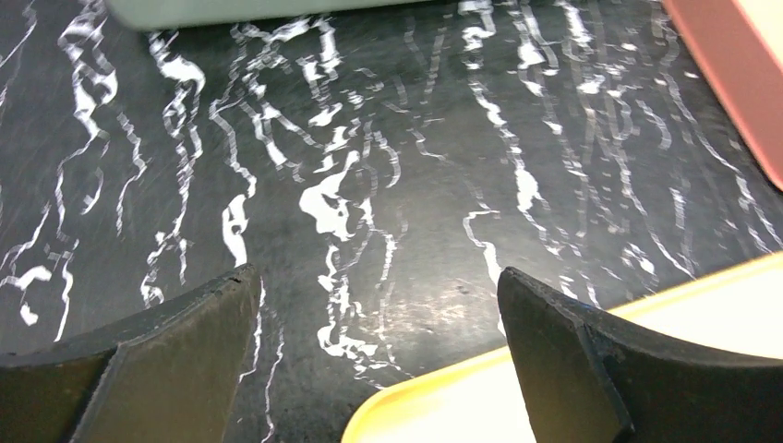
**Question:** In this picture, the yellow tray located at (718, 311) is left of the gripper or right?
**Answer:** Going by the photo, right.

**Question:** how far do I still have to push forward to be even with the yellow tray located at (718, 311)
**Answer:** 0.025 metres more.

